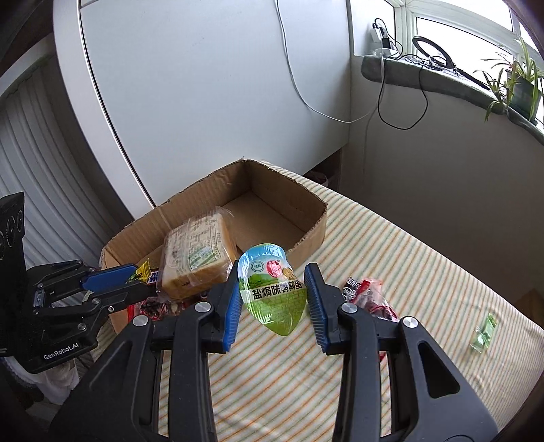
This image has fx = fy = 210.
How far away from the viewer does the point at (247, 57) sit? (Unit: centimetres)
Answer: About 28.7 centimetres
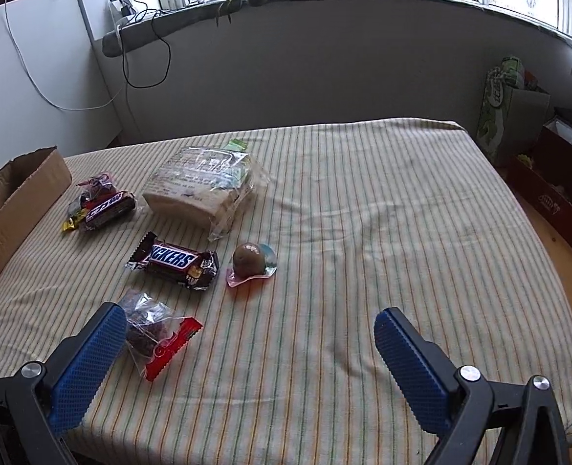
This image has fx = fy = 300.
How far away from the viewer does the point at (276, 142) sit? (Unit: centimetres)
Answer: About 38.3 centimetres
